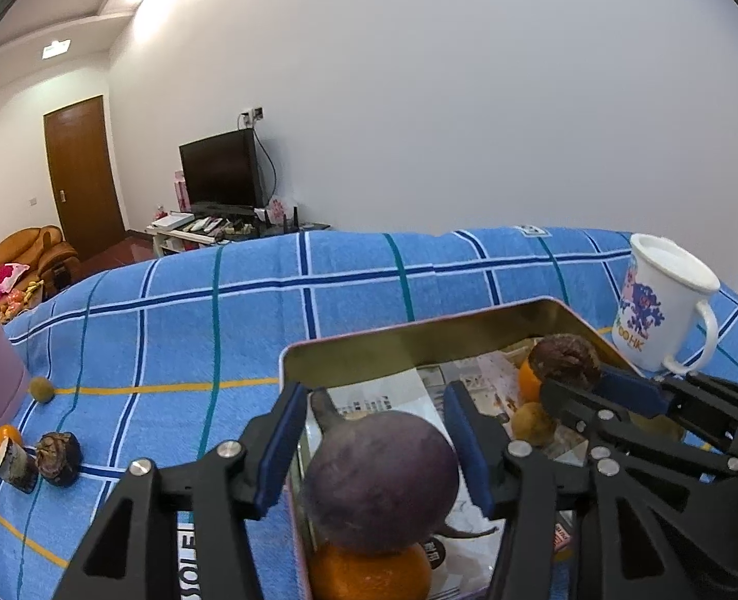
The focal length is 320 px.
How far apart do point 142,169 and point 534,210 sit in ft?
11.111

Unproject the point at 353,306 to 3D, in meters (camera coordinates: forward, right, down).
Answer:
(0.246, -0.012, 0.005)

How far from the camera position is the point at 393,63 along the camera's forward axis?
0.993 m

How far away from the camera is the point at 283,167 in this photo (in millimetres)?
1515

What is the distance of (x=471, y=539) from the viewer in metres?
0.114

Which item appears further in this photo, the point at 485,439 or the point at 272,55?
the point at 272,55

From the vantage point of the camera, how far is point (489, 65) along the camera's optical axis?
0.826 metres

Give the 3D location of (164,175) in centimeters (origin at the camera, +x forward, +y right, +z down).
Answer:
(220.8, -181.7, -111.5)

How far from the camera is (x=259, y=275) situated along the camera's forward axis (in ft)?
0.822

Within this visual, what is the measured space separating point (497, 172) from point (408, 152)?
14.30 inches

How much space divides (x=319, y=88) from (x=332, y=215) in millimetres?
638

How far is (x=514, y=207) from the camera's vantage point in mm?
1049

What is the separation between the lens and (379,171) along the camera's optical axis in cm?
127.0

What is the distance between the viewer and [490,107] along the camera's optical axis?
35.89 inches

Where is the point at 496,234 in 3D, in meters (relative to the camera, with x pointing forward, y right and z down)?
(0.281, 0.121, -0.063)

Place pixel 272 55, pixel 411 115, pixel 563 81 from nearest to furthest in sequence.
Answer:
pixel 563 81 < pixel 411 115 < pixel 272 55

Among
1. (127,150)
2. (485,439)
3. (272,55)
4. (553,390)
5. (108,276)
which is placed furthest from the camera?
(127,150)

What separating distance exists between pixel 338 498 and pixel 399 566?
0.043m

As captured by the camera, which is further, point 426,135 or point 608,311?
point 426,135

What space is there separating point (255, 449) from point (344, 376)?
0.416 ft

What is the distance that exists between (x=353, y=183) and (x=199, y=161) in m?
1.083

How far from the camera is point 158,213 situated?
1939mm

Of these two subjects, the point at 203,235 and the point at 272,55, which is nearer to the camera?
the point at 272,55
